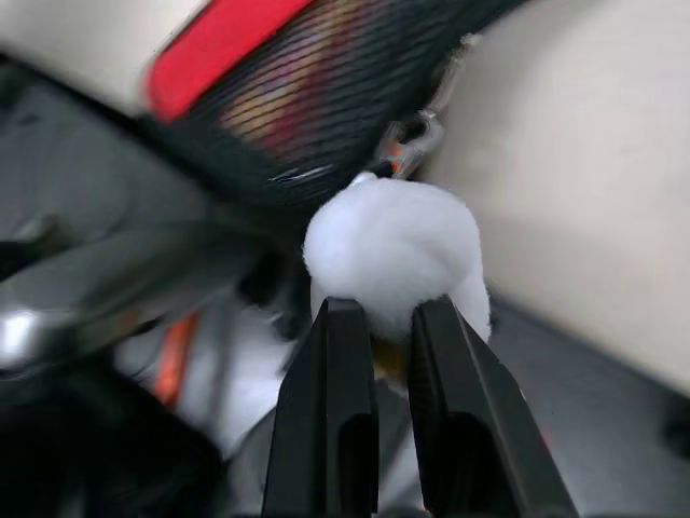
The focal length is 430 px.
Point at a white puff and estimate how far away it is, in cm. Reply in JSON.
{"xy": [392, 254], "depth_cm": 8.5}
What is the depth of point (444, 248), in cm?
8.6
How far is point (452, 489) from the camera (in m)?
0.068
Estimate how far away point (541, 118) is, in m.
0.153
